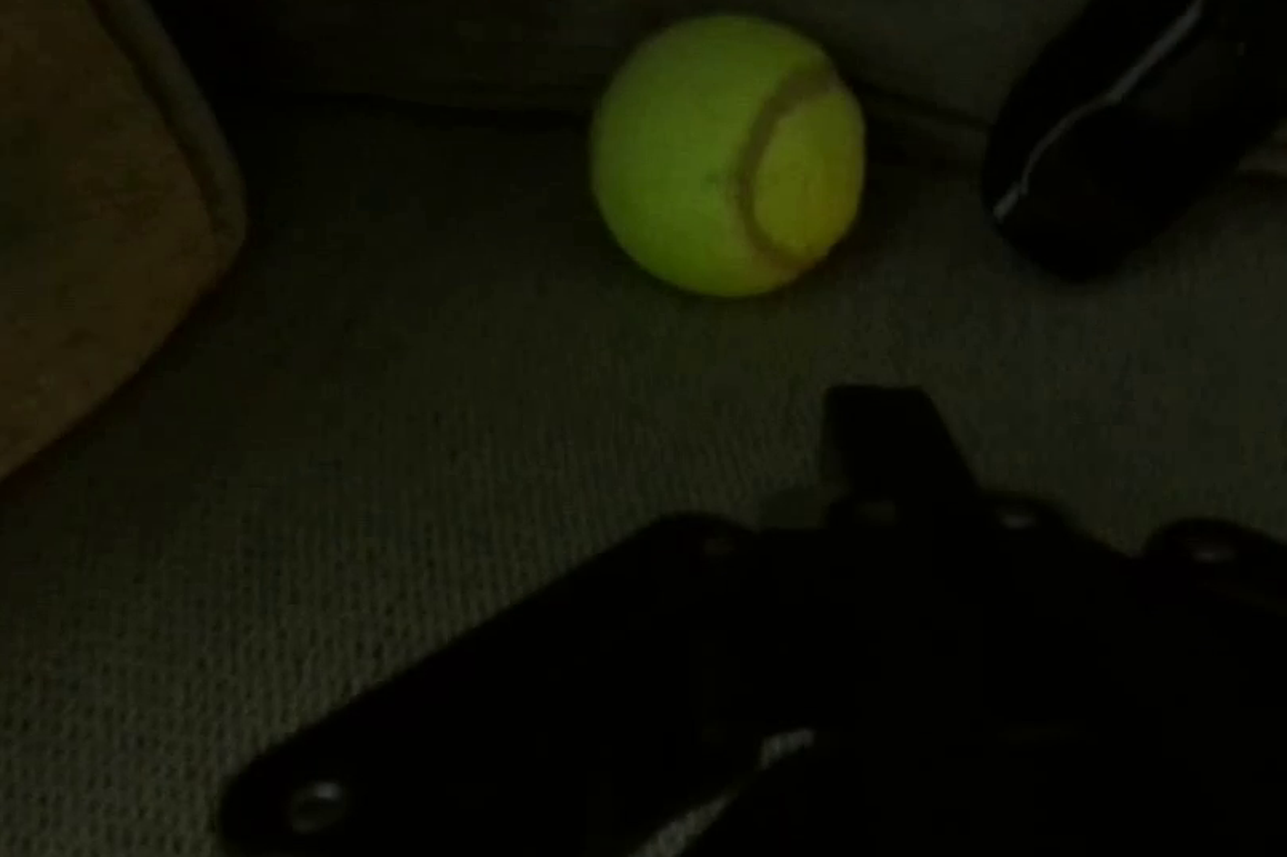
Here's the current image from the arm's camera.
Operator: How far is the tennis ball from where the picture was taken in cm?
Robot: 23.9
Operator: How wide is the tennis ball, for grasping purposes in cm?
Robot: 5.8
